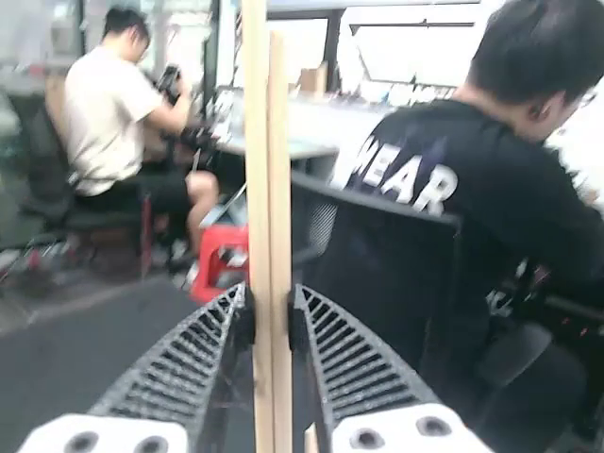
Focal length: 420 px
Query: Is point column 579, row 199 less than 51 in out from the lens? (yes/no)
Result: yes
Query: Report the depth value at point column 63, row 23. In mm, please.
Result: 2252 mm
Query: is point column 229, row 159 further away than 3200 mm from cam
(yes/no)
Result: no
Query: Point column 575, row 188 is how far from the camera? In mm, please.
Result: 608 mm
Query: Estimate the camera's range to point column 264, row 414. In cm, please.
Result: 13.8 cm
